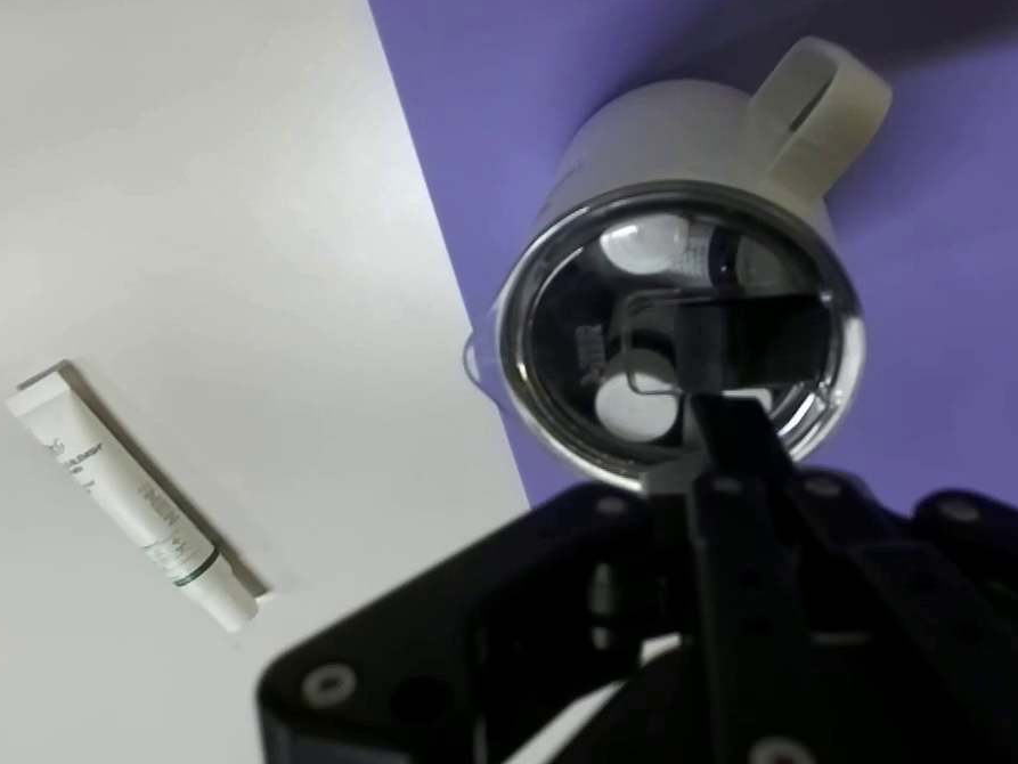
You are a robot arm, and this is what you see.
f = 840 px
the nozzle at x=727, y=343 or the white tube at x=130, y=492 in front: the nozzle
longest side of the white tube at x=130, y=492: 14.2 cm
